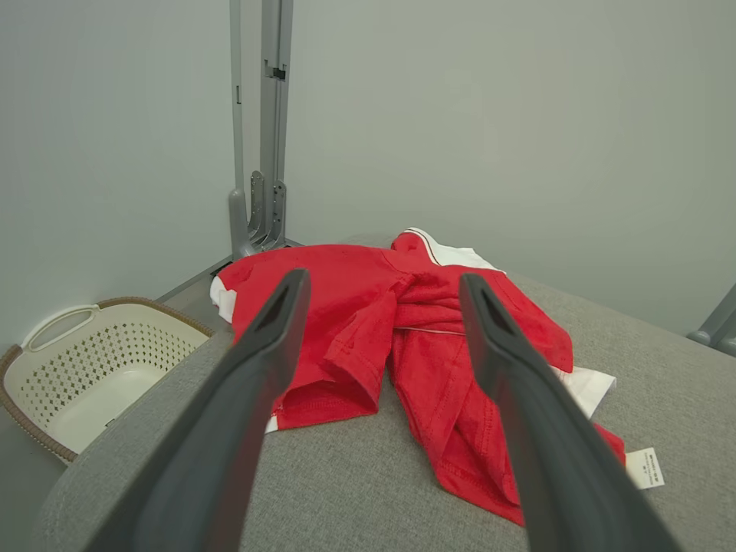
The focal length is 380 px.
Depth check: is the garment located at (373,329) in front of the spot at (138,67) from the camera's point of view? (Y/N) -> Y
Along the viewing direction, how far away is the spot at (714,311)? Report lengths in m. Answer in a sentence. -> The spot at (714,311) appears at a camera distance of 0.616 m.
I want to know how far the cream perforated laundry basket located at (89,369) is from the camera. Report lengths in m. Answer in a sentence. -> The estimated depth of the cream perforated laundry basket located at (89,369) from the camera is 0.579 m.
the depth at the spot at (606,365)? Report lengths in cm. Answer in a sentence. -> The spot at (606,365) lies at roughly 34.5 cm from the camera.
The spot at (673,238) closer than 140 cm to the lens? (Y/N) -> Y
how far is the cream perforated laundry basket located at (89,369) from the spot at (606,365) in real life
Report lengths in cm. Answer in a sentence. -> The direct distance between the spot at (606,365) and the cream perforated laundry basket located at (89,369) works out to 70.1 cm.
